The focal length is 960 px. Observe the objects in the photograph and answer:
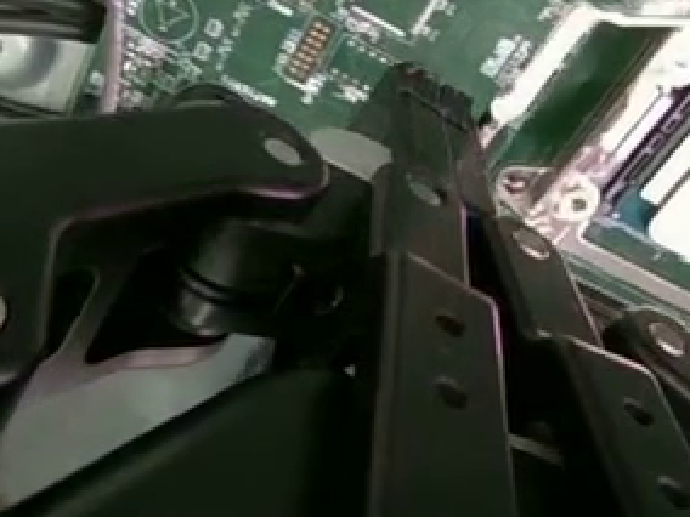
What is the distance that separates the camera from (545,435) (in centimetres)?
9.8

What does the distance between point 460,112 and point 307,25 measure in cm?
5.7

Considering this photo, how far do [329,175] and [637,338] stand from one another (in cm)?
4.4

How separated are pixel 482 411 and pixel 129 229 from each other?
0.038 metres

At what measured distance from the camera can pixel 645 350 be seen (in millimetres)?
120

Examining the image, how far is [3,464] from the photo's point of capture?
7.9 centimetres

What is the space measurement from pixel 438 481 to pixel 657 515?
0.069 feet

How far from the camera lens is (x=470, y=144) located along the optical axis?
14.9 cm

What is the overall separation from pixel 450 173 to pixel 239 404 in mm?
64

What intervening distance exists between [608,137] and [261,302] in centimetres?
11.7

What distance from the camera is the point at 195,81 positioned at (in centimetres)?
21.0

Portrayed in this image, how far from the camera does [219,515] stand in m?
0.072

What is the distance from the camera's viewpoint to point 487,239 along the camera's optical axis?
0.415 feet

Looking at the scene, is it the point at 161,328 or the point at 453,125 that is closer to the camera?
the point at 161,328

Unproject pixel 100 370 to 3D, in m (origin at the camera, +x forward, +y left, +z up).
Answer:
(0.101, 0.025, -0.012)

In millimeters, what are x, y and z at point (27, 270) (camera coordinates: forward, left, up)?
(80, 26, -1)

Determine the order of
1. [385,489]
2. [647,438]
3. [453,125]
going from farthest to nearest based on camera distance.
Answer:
[453,125], [647,438], [385,489]

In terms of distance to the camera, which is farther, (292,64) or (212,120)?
(292,64)

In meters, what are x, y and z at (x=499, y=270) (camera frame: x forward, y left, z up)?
(0.121, -0.019, -0.001)

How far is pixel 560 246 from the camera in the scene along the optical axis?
22.5cm

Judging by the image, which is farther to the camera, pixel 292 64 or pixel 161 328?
pixel 292 64

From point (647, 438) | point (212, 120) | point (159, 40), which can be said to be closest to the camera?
point (647, 438)

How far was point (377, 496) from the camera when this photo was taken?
70mm
